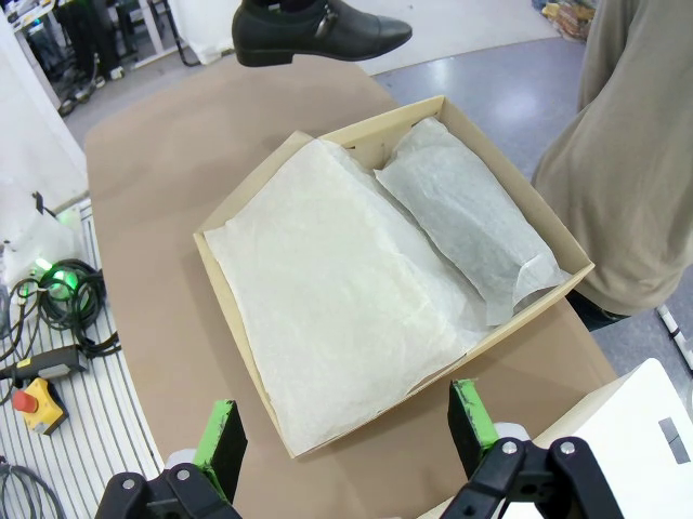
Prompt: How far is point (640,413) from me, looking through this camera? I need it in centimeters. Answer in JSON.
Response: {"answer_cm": 29.7}

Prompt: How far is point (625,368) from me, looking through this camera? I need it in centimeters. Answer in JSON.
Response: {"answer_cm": 112.2}

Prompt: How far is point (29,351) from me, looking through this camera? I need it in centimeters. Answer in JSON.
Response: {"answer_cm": 58.9}

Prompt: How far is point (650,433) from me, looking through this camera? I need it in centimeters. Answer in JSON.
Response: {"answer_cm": 28.7}

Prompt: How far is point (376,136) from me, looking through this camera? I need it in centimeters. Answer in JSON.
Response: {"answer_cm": 48.0}

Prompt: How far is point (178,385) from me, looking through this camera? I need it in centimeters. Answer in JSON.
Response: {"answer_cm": 50.0}

